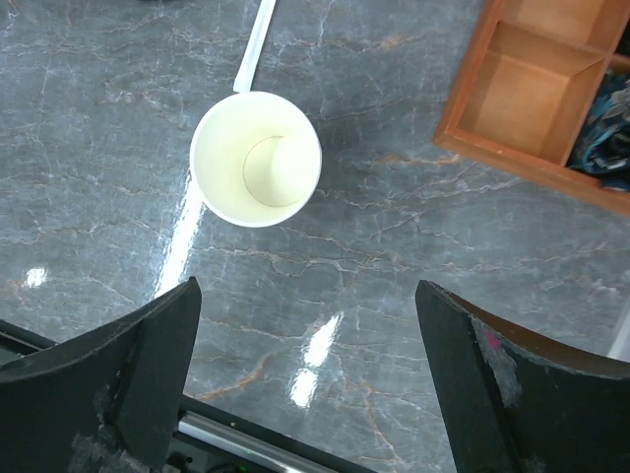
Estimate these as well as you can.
the spot at pixel (x=490, y=231) or the spot at pixel (x=62, y=376) farther away: spot at pixel (x=490, y=231)
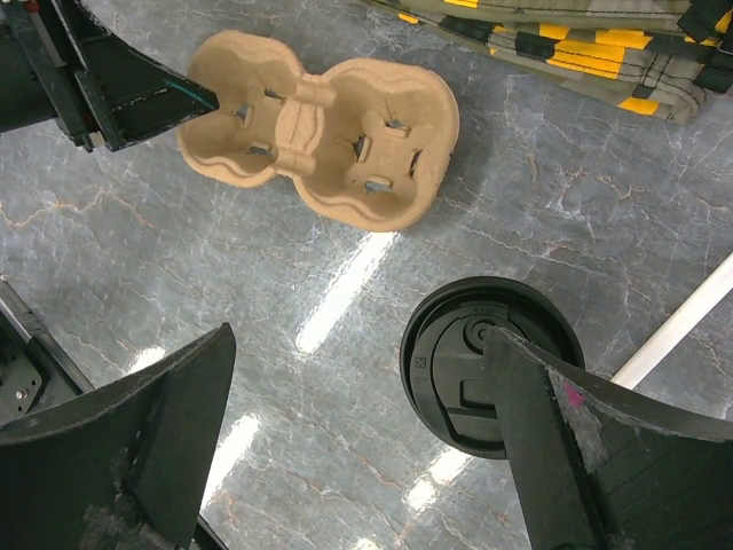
the spot at pixel (x=24, y=397) or the spot at pixel (x=491, y=193) farther away: spot at pixel (x=24, y=397)
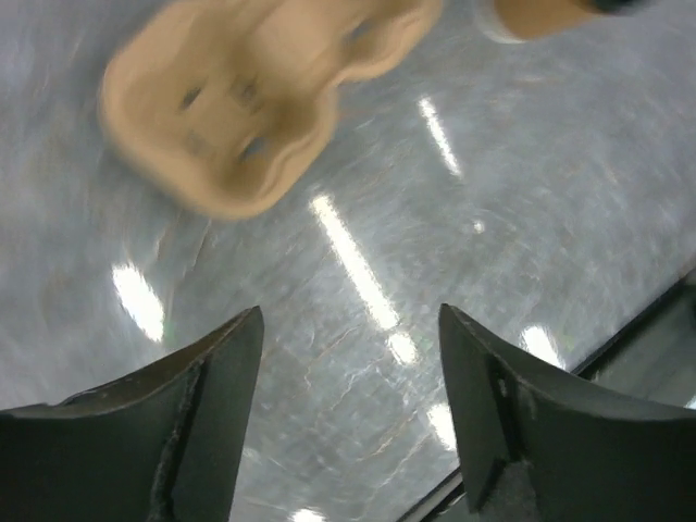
the spot at pixel (x=407, y=295) or the spot at pixel (x=54, y=349) farther away: spot at pixel (x=407, y=295)
